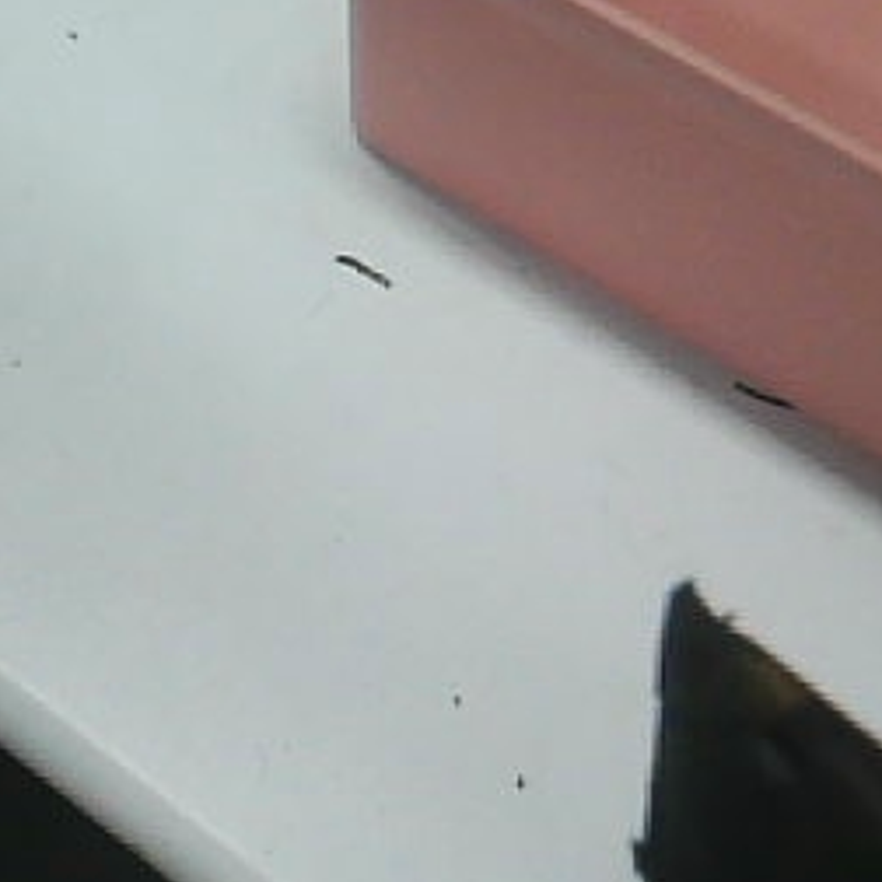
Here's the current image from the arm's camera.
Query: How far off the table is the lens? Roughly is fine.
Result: 363mm
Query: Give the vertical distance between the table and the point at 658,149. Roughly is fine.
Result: 71mm
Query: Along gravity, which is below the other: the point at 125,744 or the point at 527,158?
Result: the point at 125,744
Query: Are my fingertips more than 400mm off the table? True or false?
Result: false
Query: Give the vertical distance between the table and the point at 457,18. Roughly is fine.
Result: 75mm
